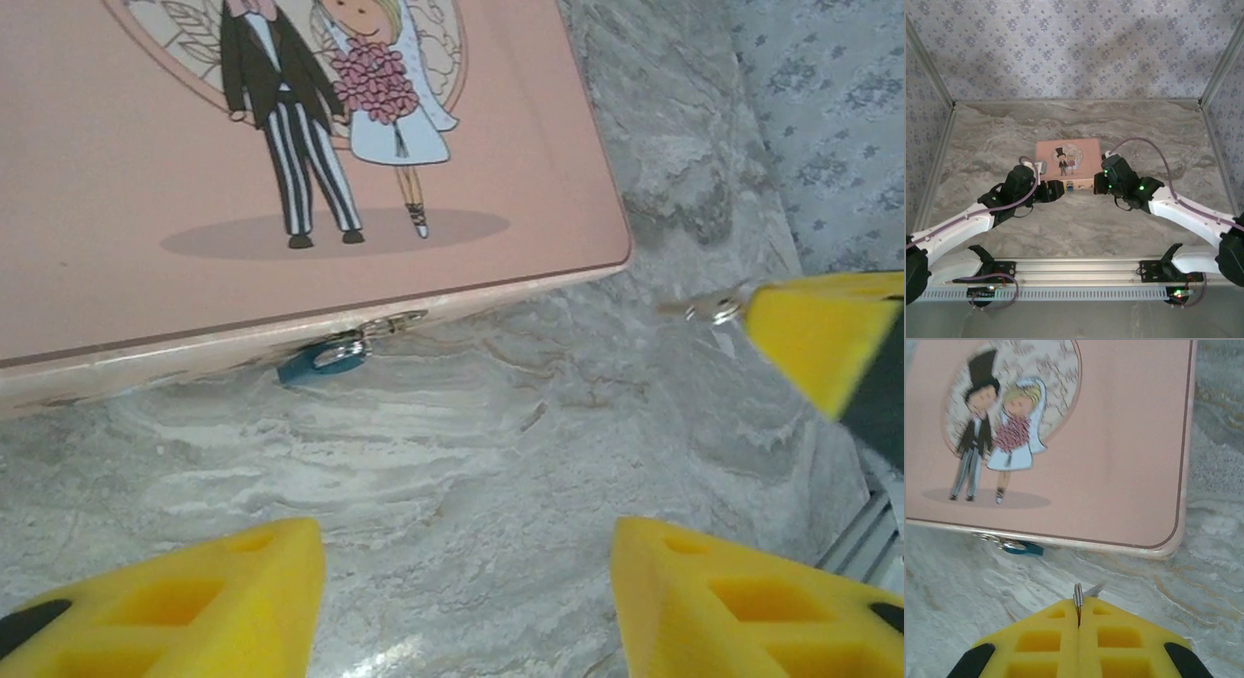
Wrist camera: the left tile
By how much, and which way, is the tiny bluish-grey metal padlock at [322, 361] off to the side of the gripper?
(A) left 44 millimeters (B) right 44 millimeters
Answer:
(A)
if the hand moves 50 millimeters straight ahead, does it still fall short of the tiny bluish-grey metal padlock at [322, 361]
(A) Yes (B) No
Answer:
(A)
